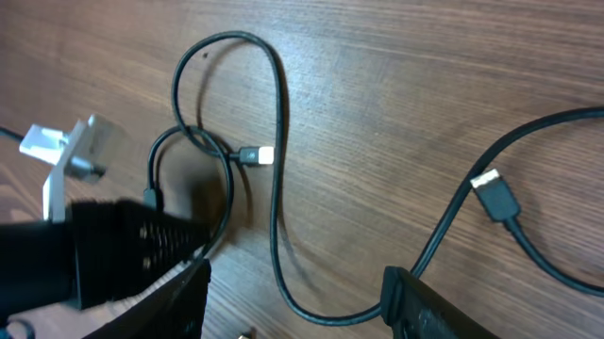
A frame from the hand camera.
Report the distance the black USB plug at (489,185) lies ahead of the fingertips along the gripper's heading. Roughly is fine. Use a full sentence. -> The approach depth from the fingertips to the black USB plug at (489,185) is about 7 cm.
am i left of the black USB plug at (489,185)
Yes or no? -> Yes
